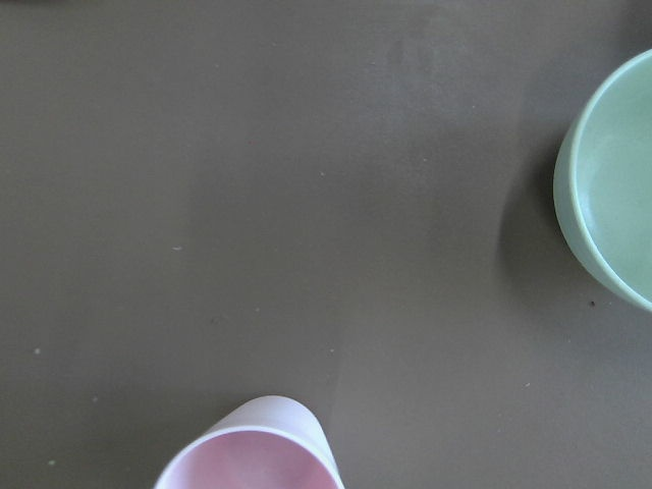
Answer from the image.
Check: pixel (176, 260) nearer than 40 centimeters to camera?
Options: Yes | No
Yes

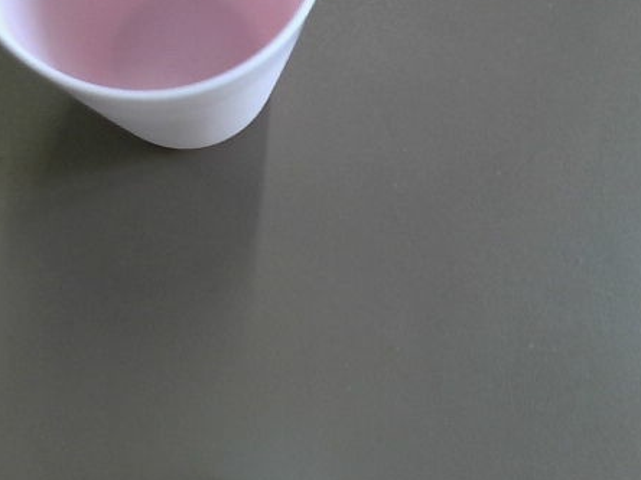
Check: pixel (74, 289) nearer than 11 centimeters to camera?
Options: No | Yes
No

